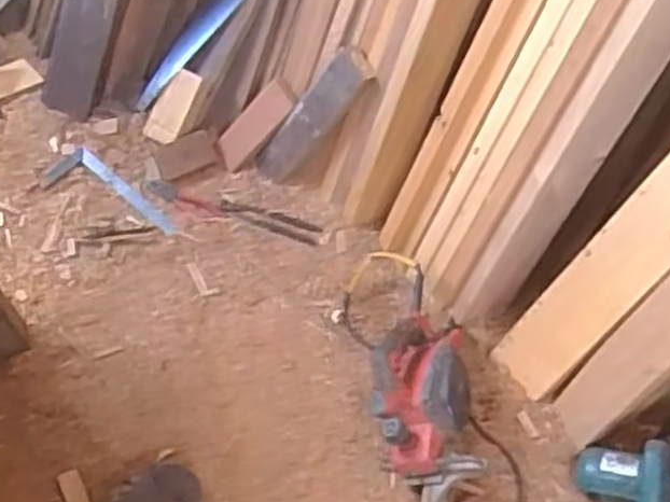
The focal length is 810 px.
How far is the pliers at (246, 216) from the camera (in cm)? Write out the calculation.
Edges: (146, 187), (324, 236)
Physical size across the view ≈ 37.9 cm
Size in pixels = √((324 - 146)² + (236 - 187)²) = 185 px
Distance = focal length · physical size / size in pixels = 810 · 37.9 / 185 = 165.9 cm
